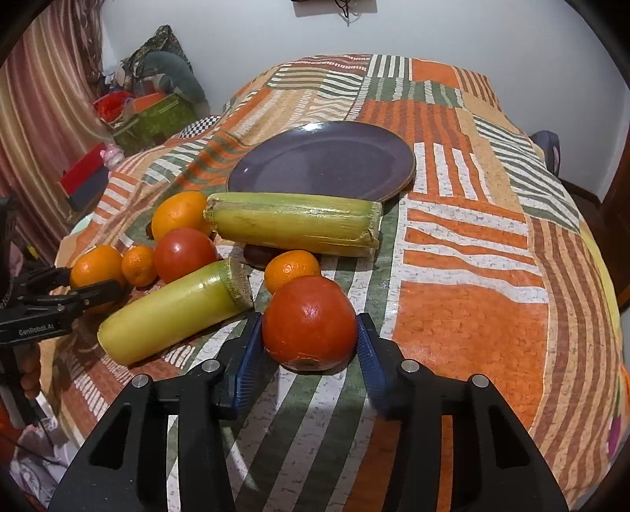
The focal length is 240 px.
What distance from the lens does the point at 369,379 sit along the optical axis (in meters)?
0.08

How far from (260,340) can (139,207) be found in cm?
26.7

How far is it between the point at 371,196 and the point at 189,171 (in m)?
0.25

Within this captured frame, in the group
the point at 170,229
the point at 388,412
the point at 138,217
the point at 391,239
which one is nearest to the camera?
the point at 388,412

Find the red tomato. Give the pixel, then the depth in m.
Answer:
[310, 323], 0.095 m

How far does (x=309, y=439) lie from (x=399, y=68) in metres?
0.66

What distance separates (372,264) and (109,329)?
0.579 feet

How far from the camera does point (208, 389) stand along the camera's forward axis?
2.52 inches

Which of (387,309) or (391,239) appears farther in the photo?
(391,239)

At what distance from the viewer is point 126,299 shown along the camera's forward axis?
17.4cm

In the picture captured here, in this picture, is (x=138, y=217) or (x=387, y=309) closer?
(x=387, y=309)

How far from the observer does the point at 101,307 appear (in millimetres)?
154

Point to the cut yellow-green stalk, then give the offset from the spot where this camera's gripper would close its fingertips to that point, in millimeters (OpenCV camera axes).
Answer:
(177,311), offset (-76, -8, -6)

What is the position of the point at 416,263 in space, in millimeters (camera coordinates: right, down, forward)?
(68, 1, 141)

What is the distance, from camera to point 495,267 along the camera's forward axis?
13.1cm

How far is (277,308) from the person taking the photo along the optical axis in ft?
0.34

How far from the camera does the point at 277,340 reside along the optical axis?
9.9cm

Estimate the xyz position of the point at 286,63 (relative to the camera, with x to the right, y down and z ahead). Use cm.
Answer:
(-5.3, -49.0, 45.3)

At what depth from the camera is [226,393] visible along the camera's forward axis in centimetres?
6.5
